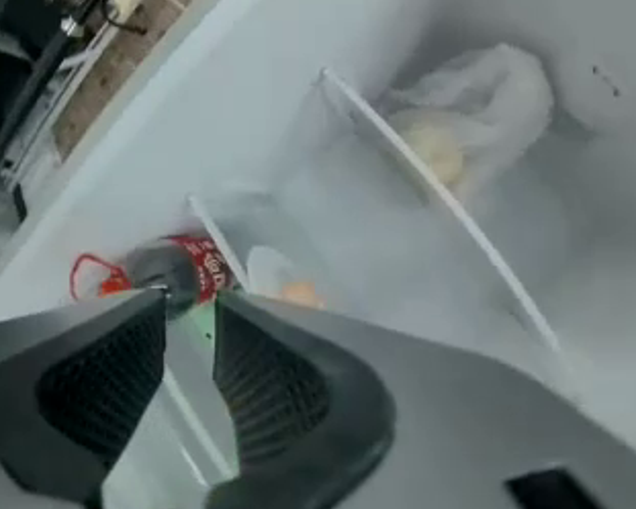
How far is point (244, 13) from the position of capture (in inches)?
5.78

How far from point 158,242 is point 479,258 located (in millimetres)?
512

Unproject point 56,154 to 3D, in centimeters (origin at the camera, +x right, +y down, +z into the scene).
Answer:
(-99.3, -32.9, 86.3)

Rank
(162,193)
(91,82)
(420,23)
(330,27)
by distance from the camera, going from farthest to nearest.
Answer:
(91,82) → (420,23) → (162,193) → (330,27)

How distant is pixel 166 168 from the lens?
0.248 metres

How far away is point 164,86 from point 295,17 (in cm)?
11.0

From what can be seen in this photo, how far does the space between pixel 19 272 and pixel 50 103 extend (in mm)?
994

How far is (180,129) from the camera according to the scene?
0.695 feet

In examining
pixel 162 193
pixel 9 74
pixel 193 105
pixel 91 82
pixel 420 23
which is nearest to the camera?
pixel 193 105

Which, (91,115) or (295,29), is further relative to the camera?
(91,115)

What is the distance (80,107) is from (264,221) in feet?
3.046

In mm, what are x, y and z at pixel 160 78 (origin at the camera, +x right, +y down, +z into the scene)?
(-98, -112, 160)

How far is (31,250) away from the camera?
0.223m

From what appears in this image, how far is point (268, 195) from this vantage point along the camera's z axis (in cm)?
56.1

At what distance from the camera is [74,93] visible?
0.830 m

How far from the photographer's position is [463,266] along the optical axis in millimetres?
565

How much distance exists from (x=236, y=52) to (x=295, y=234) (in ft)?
1.443

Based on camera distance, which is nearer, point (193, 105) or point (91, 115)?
point (193, 105)

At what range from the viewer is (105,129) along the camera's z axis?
17.7 cm

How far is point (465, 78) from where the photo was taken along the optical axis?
1.111 ft

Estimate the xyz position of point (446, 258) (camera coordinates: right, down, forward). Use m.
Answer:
(0.220, 0.014, 0.568)

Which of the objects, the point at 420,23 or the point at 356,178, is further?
the point at 356,178

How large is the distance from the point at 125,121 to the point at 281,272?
26.7cm
